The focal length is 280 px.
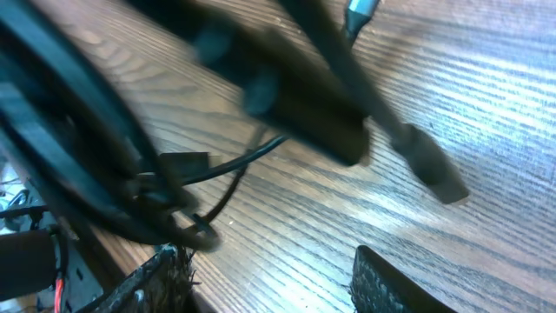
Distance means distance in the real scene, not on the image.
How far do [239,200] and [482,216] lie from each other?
14.9 centimetres

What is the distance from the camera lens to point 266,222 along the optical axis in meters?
0.20

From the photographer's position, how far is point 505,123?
13.2cm

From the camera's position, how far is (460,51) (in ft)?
0.47

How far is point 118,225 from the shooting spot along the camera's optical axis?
63 mm

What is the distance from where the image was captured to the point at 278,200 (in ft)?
0.64

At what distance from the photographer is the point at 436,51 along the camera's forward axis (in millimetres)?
148

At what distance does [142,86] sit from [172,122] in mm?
64

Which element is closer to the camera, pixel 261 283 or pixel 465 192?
pixel 465 192

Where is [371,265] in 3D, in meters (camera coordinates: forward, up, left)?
(0.078, -0.031, -0.026)

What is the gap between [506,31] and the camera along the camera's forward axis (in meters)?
0.13

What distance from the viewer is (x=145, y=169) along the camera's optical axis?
6.7 centimetres

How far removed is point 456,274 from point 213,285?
0.17 metres

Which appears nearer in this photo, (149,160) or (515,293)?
(149,160)

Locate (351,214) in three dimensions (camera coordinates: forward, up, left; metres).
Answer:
(0.168, -0.035, -0.045)

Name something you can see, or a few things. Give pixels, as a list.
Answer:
- blurred black plug [431,169]
- strands [114,191]

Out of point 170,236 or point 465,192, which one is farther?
point 465,192

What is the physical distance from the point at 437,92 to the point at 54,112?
0.16 metres
